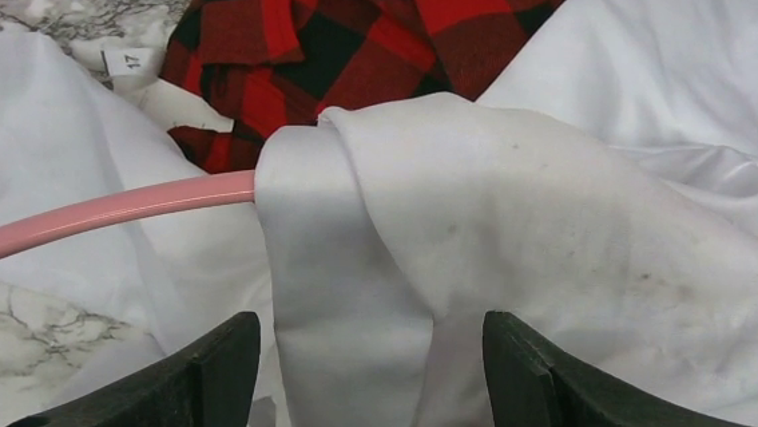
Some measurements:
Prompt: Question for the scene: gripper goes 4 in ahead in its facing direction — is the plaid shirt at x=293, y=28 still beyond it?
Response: yes

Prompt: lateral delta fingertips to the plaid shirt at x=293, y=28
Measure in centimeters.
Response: Just about 4.0 cm left.

